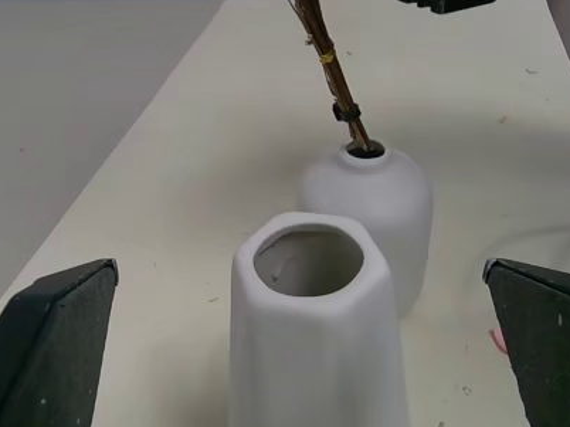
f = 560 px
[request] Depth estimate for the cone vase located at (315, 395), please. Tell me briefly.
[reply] About 16.1 centimetres from the camera.
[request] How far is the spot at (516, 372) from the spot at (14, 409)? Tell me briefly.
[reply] Close to 7.8 centimetres.
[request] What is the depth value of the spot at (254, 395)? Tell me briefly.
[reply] Close to 16.9 centimetres.
